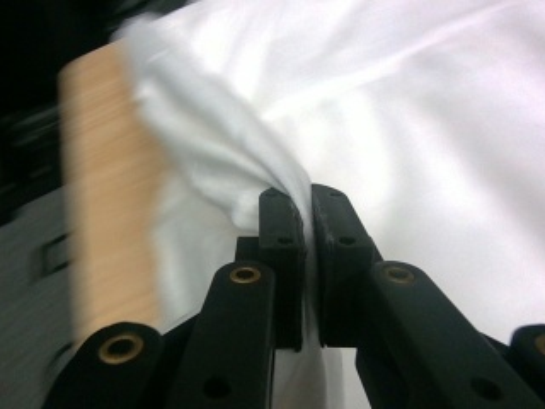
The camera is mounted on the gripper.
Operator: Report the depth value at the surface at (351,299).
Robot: Roughly 0.082 meters.
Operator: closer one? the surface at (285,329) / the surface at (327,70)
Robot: The surface at (285,329) sits closer.
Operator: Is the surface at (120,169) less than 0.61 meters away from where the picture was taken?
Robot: yep
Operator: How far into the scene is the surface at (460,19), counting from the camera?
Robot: 0.328 meters.
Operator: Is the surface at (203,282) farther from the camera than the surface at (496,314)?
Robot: yep
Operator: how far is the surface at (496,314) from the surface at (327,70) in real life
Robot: Just about 0.229 meters.
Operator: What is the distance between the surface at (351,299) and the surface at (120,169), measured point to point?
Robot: The distance is about 0.302 meters.
